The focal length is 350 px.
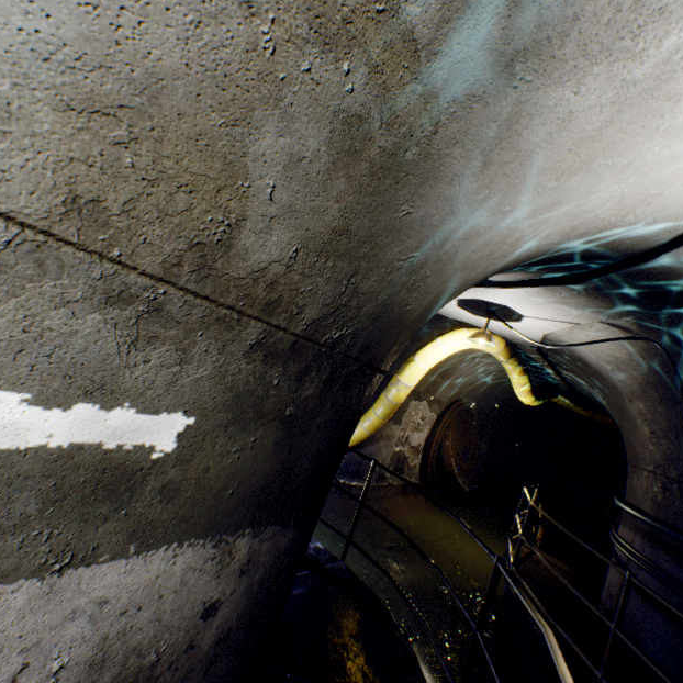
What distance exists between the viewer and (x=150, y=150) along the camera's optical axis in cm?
82

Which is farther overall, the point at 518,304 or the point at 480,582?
the point at 480,582

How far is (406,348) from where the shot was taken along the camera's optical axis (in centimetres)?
796

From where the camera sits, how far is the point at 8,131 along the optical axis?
26.6 inches

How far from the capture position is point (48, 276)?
2.68 feet

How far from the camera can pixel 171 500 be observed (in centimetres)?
126

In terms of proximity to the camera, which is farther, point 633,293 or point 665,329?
point 665,329

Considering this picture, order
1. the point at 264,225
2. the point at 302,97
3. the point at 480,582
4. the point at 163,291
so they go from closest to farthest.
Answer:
the point at 302,97 < the point at 163,291 < the point at 264,225 < the point at 480,582

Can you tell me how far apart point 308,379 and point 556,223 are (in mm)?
1647

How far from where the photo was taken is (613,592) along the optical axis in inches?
200

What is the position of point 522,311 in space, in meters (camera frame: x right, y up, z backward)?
(2.52, 0.42, -4.86)

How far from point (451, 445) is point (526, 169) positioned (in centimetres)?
985

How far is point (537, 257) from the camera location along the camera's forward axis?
264 centimetres

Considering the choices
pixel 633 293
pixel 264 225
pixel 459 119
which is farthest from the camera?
pixel 633 293

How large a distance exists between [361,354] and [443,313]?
5.08 meters

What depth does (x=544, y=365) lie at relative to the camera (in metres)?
7.90

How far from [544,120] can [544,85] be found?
0.46 feet

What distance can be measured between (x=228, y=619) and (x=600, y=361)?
5745 mm

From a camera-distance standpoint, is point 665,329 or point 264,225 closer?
point 264,225

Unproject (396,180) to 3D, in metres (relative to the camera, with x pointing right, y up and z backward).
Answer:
(0.20, 0.57, -1.23)

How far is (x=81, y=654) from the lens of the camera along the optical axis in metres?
1.16

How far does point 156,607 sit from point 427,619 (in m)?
5.52

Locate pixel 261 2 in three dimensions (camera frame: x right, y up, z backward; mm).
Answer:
(-170, 727, -754)
